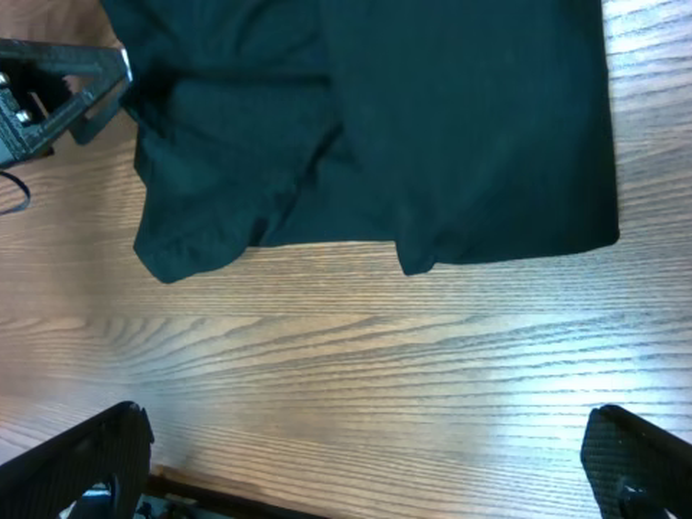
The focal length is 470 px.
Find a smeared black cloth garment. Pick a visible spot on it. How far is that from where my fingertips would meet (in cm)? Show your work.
Where the fingertips would meet: pixel (365, 429), depth ~ 9.5 cm
Smeared black cloth garment: pixel (352, 120), depth ~ 26.6 cm
Forward = object depth - fingertip depth = 26.6 - 9.5 = 17.1 cm
Right of the fingertips ~ -0.8 cm
Down from the fingertips ~ -11.3 cm
Total distance = sqrt(forward**2 + right**2 + down**2) = sqrt(17.1**2 + (-0.8)**2 + (-11.3)**2) = 20.5 cm
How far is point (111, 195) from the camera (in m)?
0.434
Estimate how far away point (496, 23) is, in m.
0.238
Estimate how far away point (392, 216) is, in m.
0.283
